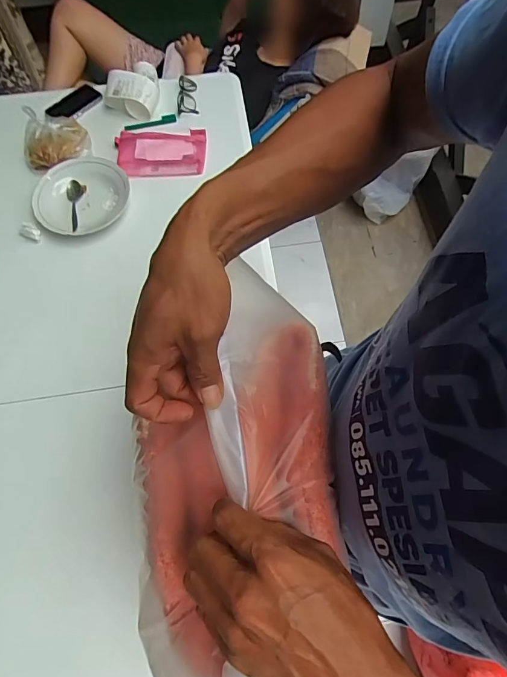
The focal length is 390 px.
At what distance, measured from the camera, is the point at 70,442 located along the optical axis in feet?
2.562

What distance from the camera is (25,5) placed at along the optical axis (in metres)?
2.150

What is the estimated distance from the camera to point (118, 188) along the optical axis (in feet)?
3.324

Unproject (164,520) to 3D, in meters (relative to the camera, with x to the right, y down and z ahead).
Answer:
(-0.075, 0.156, 0.328)

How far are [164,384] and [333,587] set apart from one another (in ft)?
0.638

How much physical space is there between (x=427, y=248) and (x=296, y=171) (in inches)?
67.57

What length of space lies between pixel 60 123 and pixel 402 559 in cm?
119.7

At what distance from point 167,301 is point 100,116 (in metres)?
1.082

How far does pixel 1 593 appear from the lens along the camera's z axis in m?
0.681

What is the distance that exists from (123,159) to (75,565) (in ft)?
3.043

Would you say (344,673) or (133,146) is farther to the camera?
(133,146)

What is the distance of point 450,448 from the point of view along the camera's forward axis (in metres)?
0.220

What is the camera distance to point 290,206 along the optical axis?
1.159 ft

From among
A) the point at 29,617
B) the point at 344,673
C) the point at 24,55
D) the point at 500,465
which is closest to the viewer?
the point at 500,465

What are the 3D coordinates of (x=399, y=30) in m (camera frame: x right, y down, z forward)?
(0.718, -1.489, 2.022)

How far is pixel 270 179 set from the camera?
331 mm

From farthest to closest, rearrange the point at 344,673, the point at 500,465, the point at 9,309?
the point at 9,309 → the point at 344,673 → the point at 500,465

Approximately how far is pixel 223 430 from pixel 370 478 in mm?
123

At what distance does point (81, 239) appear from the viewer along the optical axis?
3.219 ft

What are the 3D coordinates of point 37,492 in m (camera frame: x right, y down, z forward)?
(-0.405, 0.292, 0.738)

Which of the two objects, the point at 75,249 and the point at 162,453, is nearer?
the point at 162,453

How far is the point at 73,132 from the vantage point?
1057 mm

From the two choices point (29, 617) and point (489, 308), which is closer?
point (489, 308)
